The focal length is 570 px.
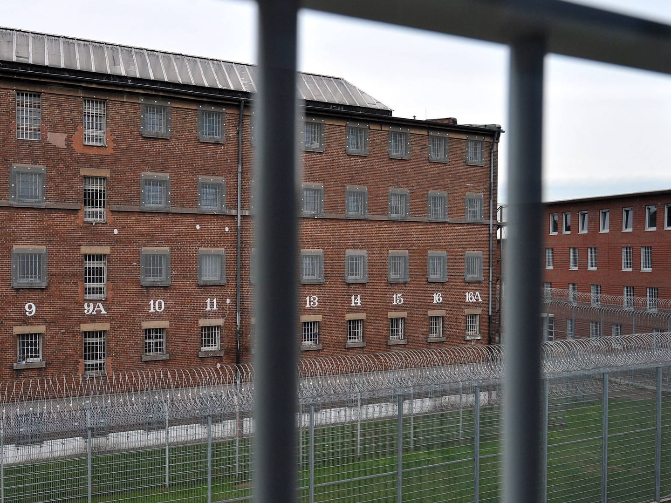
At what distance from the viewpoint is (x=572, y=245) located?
75.4ft

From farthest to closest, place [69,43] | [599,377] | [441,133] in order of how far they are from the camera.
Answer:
1. [441,133]
2. [69,43]
3. [599,377]

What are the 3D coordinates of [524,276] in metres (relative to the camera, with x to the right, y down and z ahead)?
(0.21, 0.03, 0.64)

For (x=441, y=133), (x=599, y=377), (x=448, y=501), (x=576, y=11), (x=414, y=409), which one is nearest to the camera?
(x=576, y=11)

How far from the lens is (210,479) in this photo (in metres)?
7.04

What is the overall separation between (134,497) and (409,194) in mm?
16177

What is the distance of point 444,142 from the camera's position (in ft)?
71.0

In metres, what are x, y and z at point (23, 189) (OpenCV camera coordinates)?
(-8.61, -1.70, 15.35)

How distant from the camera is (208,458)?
6612 mm

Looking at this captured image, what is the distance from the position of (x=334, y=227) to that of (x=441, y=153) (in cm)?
535

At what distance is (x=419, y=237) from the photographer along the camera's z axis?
21.2m

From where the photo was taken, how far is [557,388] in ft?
32.9

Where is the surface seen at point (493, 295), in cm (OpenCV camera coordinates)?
(612, 171, 2258)

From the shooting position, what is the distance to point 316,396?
616cm

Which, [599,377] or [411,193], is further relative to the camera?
[411,193]

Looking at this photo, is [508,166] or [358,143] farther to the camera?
[358,143]

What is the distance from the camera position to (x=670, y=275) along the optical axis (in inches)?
789

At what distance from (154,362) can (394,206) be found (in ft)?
32.5

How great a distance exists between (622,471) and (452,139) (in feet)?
51.4

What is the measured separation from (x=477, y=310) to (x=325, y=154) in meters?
8.44

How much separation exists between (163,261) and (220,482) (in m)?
10.2

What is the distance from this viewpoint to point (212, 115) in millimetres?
17777

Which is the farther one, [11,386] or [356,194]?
[356,194]
